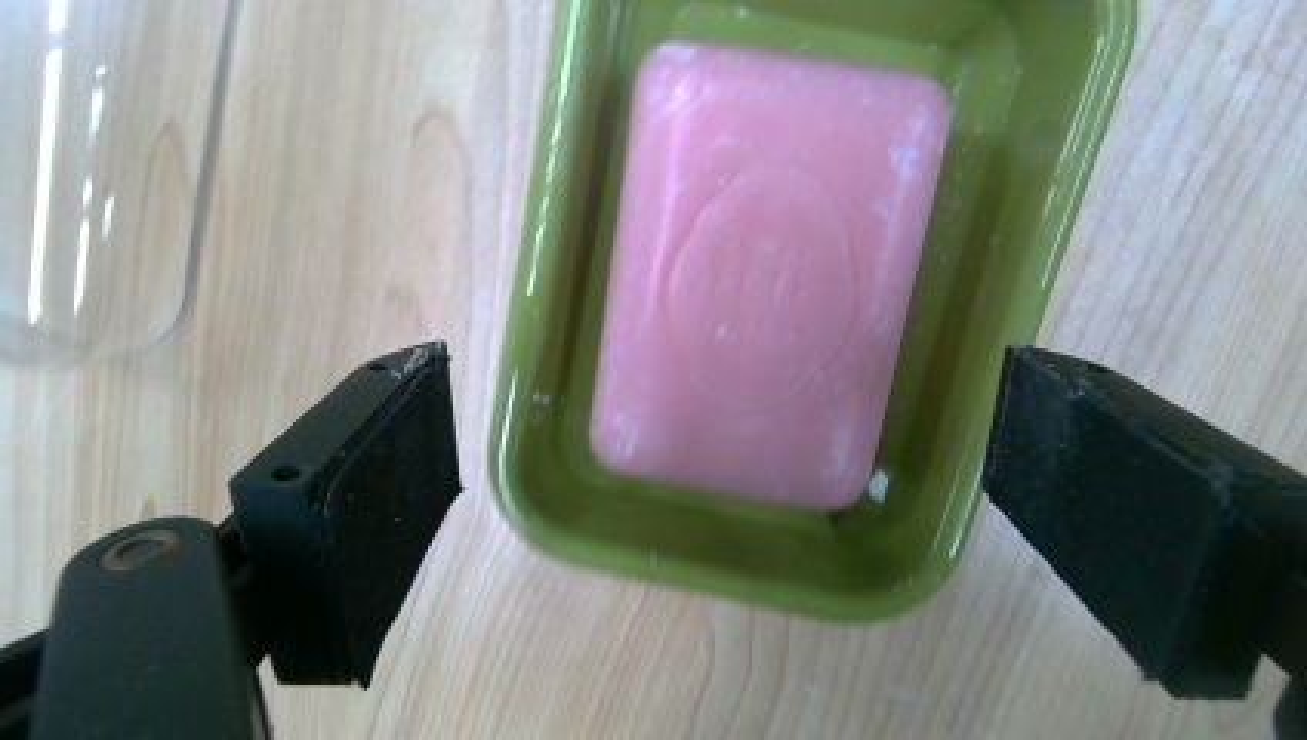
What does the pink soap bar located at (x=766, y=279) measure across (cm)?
Around 5.2 cm across.
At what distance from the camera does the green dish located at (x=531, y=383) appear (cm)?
About 12.9 cm from the camera.
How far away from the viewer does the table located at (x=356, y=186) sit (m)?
Its depth is about 0.159 m.
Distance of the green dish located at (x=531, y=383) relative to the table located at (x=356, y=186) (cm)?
Approximately 7.3 cm.
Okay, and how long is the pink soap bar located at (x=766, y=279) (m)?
Approximately 0.076 m.
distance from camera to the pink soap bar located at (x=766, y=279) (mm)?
114 mm.
